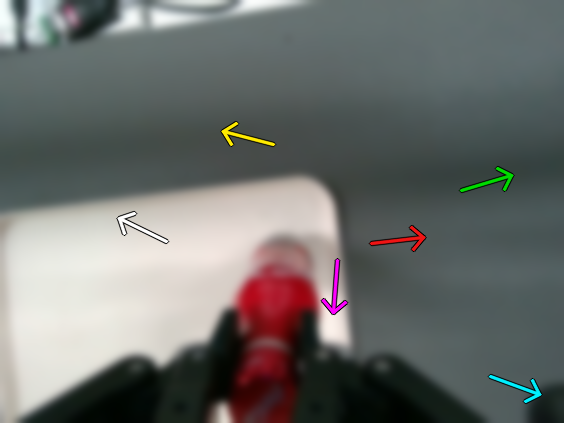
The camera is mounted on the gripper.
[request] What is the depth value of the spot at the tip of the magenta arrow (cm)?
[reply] 33.3cm.
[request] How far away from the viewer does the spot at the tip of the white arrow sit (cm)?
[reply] 35.4cm.
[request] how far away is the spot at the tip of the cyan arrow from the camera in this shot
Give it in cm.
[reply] 31.6cm.
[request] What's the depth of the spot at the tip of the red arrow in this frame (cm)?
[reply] 32.5cm.
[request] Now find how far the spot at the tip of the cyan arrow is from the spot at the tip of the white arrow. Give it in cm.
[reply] 44.6cm.
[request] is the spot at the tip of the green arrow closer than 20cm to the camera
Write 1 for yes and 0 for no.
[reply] 0
